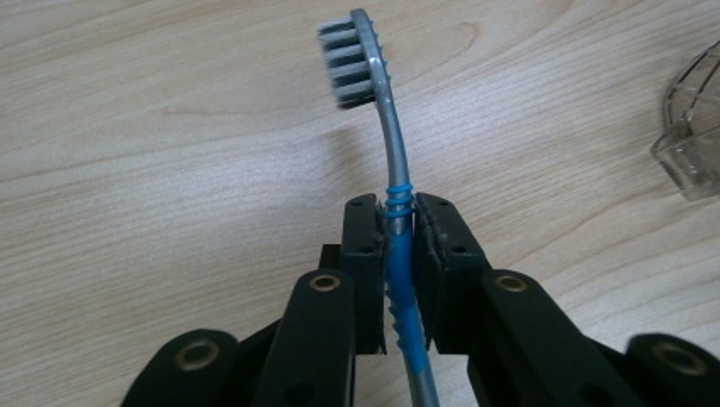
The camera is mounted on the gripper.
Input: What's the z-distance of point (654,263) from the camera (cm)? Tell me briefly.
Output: Maybe 14.7 cm.
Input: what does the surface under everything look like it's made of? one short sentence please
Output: it looks like light wood or a wood-look laminate.
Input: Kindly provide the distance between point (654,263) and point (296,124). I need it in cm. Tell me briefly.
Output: It's about 15.5 cm.
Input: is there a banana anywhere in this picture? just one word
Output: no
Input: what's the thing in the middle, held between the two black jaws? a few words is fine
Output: a blue and grey toothbrush
